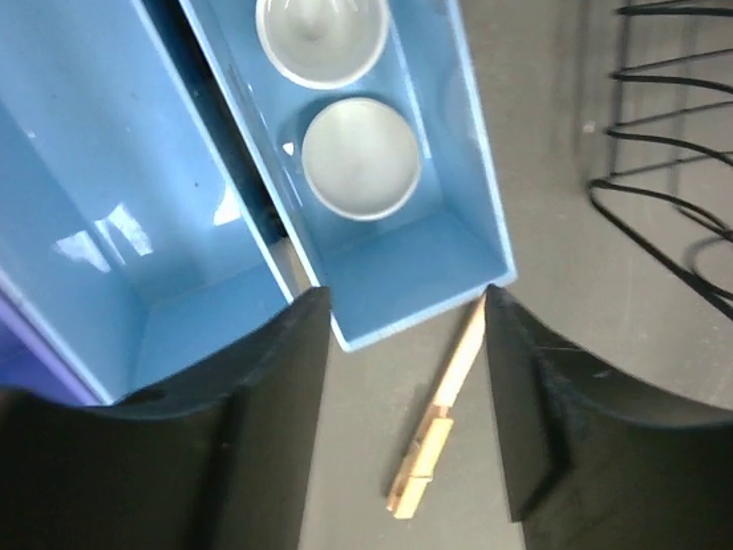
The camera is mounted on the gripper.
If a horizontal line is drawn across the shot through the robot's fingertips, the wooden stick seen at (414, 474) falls below it.
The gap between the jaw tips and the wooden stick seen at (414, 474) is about 228 mm.
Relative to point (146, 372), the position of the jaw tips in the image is higher.
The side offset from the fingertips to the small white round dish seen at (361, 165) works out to 20 mm to the left.
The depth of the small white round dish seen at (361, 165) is 233 mm.
